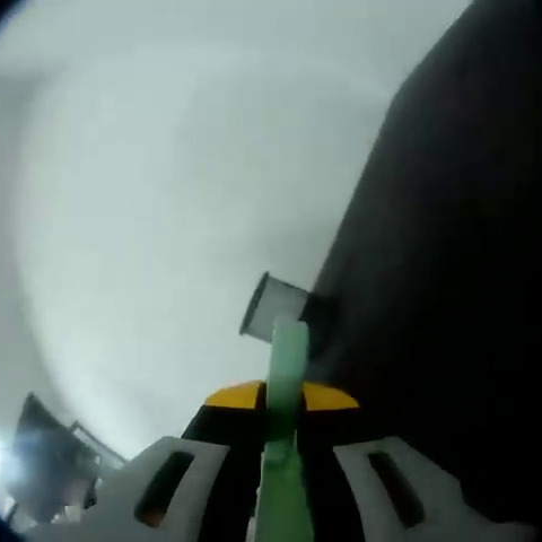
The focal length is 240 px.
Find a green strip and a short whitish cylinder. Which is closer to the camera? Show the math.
Green strip: at (287, 452), depth ≈ 8.1 cm
Short whitish cylinder: at (277, 305), depth ≈ 27.6 cm
Compare the depths: 8.1 < 27.6
Closer to the camera: green strip
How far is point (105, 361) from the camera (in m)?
0.81
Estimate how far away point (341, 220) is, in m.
0.50
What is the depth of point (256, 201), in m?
0.51
